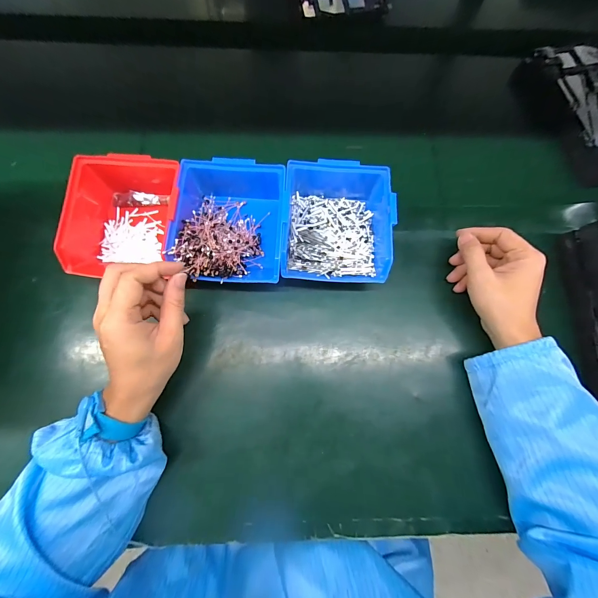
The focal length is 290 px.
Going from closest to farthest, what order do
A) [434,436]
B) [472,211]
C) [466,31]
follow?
[434,436] → [472,211] → [466,31]

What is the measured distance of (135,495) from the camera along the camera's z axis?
0.938 feet

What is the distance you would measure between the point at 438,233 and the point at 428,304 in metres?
0.102

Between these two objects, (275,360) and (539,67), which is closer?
(275,360)

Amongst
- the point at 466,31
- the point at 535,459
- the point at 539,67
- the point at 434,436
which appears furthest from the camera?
the point at 466,31

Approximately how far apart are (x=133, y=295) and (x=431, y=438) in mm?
347

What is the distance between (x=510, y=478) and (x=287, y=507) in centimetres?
23.1

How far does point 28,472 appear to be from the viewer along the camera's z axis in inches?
10.32

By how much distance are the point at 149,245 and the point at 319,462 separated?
0.332 m

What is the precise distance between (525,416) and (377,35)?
0.967 meters

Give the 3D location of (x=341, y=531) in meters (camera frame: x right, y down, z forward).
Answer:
(0.045, 0.246, 0.308)

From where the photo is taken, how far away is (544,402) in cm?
28.3

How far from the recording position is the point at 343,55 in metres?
0.827

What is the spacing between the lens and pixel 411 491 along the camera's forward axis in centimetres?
31.9

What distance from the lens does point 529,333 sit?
1.007 ft

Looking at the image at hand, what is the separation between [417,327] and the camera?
0.366 meters

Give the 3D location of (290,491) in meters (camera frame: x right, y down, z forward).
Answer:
(-0.009, 0.207, 0.314)

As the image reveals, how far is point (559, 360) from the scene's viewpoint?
0.301 meters

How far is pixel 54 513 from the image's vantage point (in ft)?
0.829

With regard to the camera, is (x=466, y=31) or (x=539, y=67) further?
(x=466, y=31)

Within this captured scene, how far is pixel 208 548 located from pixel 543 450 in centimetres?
36.7

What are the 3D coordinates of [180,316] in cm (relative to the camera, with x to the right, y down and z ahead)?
(-11.5, 1.7, 28.2)

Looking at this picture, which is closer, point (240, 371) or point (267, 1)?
point (240, 371)
